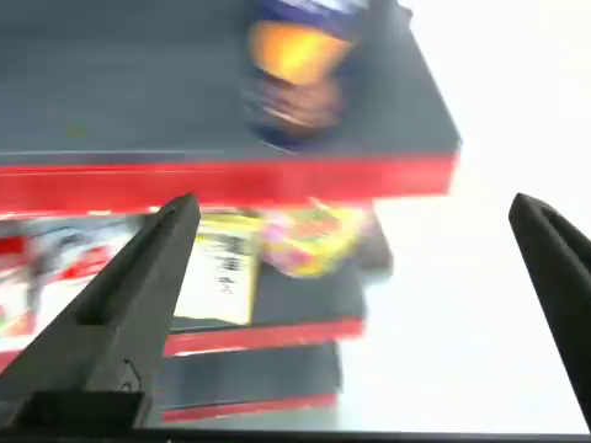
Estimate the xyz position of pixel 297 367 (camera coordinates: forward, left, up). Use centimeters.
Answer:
(99.1, -0.7, -35.6)

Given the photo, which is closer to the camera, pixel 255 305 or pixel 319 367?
pixel 255 305

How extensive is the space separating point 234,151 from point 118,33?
183mm

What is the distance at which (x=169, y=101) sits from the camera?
0.32 meters

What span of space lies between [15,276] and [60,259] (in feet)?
0.21

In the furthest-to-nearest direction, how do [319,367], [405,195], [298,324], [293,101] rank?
[319,367]
[298,324]
[405,195]
[293,101]

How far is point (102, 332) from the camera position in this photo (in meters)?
0.08

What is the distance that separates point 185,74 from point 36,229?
462mm

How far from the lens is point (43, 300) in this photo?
2.071 ft

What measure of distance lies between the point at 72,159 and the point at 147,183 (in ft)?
0.17

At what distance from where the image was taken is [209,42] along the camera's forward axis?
1.229 ft

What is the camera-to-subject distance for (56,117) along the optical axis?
30.7cm

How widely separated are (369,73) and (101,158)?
9.02 inches

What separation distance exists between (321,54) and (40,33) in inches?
11.18

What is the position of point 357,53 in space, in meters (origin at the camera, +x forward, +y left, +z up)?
(0.374, -0.058, 0.156)

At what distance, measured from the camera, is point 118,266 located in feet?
0.30

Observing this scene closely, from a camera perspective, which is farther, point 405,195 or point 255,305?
point 255,305

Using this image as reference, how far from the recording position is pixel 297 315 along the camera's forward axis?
69.2 cm

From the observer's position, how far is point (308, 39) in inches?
8.50

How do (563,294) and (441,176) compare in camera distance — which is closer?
(563,294)

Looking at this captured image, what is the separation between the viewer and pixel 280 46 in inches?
8.64

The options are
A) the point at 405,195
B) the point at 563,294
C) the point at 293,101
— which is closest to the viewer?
the point at 563,294

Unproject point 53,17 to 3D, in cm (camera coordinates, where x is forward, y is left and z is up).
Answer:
(38.1, 21.7, 18.4)
